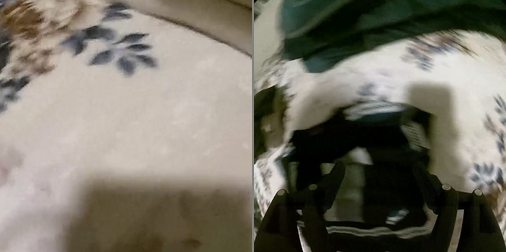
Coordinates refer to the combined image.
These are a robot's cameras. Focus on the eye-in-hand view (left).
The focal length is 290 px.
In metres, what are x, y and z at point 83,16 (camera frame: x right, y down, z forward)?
(-0.044, -0.099, 0.250)

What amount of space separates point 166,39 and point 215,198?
14.4 centimetres

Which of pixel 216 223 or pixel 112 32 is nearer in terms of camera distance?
pixel 216 223

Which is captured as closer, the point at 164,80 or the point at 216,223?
the point at 216,223

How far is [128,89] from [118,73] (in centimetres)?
1.8

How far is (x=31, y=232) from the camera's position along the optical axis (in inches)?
5.90

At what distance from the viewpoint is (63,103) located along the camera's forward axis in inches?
7.76

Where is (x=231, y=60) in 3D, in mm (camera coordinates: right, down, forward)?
(88, -60, 237)

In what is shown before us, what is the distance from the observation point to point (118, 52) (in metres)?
0.228

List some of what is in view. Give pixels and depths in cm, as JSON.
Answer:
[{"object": "floral bedspread", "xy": [34, 136], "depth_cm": 18.2}]

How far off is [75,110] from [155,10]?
0.129 m

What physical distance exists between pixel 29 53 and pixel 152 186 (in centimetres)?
14.6

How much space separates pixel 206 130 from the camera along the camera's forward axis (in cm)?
19.4

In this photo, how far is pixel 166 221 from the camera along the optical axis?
0.158 meters

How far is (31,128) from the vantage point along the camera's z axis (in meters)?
0.185

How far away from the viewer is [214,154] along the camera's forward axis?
0.184m

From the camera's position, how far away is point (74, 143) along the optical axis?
181 mm
